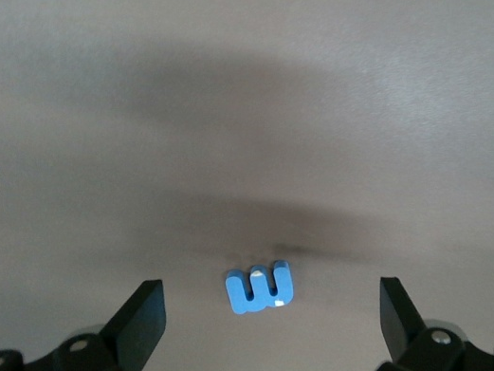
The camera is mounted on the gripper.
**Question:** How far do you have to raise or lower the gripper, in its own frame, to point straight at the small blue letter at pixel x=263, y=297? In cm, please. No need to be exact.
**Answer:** 3 down

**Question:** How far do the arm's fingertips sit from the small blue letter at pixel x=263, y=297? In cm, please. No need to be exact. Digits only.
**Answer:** 5

